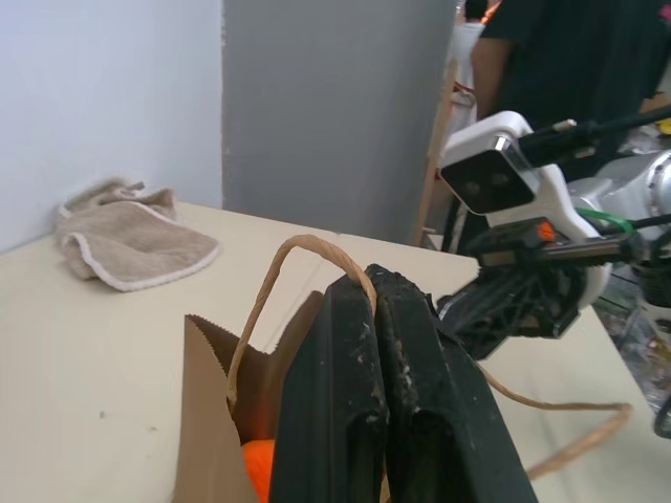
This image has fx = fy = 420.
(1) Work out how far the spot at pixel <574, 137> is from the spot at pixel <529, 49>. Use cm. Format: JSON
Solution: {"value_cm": 84.9}
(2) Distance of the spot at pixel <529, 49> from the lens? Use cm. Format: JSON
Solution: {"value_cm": 86.4}
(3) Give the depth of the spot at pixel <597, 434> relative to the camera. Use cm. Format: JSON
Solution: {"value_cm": 36.1}
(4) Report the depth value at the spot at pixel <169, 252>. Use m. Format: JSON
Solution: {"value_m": 0.563}
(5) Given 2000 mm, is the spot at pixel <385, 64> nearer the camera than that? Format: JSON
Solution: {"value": true}
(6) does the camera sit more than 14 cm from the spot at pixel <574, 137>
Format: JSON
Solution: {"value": true}
